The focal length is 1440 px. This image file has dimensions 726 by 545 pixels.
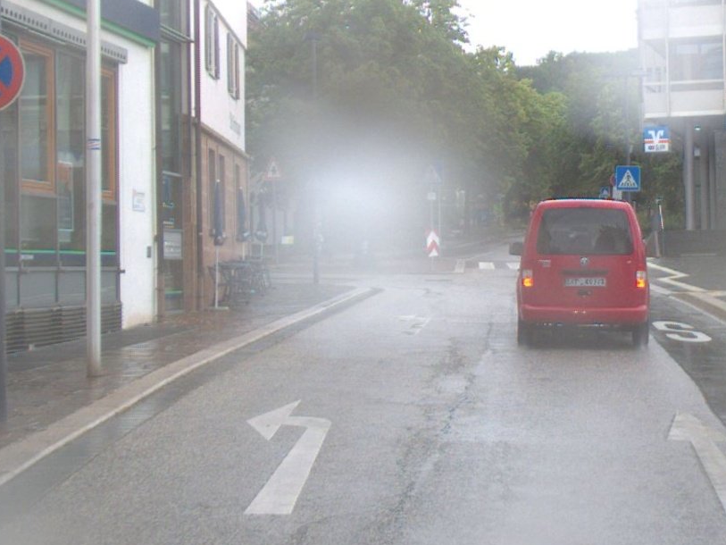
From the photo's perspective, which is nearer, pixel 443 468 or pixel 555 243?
pixel 443 468

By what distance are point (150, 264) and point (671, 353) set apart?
844 centimetres

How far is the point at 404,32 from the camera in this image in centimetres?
6022

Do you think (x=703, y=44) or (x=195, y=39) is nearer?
(x=195, y=39)

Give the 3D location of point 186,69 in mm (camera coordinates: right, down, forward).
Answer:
(-3084, -3417, 25807)

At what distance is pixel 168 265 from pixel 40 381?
39.6ft

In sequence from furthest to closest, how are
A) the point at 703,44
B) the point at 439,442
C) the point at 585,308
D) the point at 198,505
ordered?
the point at 703,44 → the point at 585,308 → the point at 439,442 → the point at 198,505

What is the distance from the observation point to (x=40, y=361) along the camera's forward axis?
1647 cm

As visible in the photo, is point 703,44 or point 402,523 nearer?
point 402,523

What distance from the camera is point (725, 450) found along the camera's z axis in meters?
9.90

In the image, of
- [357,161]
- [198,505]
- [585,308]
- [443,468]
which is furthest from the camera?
[357,161]

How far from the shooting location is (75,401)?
12435mm

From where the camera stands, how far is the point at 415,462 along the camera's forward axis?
30.7ft

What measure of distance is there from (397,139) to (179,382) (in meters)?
32.5

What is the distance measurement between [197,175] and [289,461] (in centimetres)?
1719

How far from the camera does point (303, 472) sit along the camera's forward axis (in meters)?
8.99

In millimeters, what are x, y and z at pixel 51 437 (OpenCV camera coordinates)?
(-2175, 1097, 10548)

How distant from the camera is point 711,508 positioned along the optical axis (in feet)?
25.4

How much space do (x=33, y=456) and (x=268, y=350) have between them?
28.6 ft

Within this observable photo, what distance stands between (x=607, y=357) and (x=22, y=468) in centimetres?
897

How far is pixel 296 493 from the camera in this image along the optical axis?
8368 mm

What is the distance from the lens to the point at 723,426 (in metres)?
11.0

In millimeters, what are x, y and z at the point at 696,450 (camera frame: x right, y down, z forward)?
(2293, 1177, 9819)
